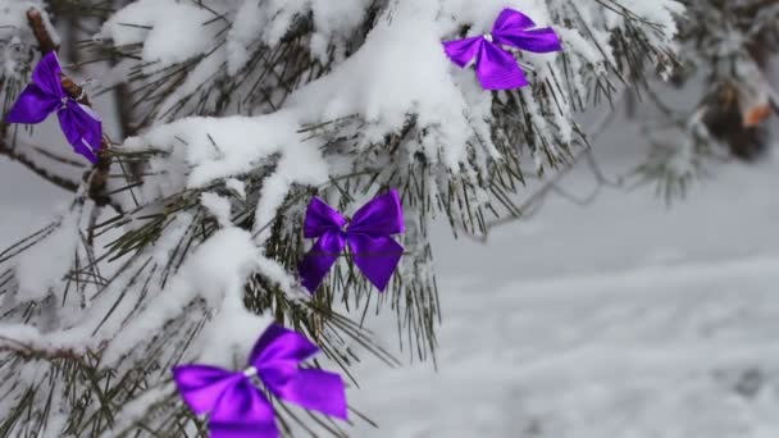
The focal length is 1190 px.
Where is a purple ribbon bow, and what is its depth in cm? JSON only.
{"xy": [500, 58], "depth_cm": 59.7}
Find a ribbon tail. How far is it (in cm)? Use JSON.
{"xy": [314, 392], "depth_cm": 49.7}
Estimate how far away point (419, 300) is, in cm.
67.9
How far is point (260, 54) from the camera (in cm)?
66.3
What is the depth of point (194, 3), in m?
0.675
